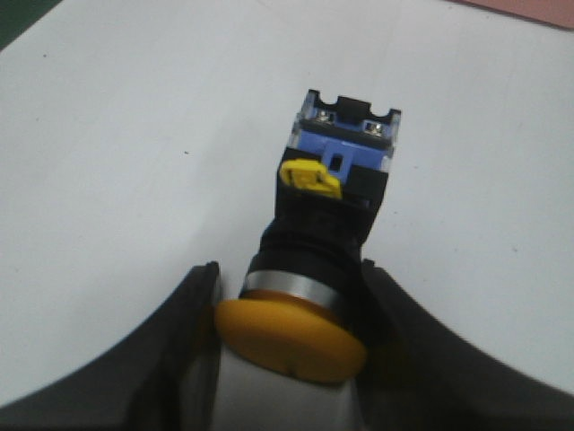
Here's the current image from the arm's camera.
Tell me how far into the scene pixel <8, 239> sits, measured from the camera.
0.141 m

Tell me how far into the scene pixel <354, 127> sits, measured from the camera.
0.124 m

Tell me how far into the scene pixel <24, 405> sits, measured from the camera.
0.061 m

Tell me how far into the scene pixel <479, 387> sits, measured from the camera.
0.066 m

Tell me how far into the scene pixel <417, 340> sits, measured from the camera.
0.082 m

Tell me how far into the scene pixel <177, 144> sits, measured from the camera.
0.165 m

